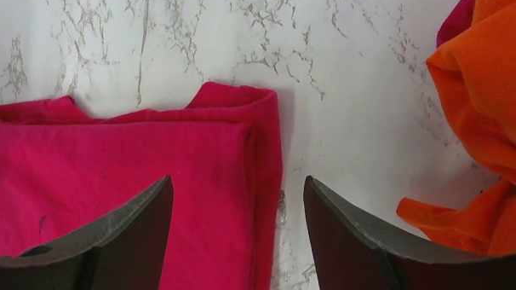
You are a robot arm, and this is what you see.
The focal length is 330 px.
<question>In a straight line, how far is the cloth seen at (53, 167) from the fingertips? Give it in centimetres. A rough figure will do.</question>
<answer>16 centimetres</answer>
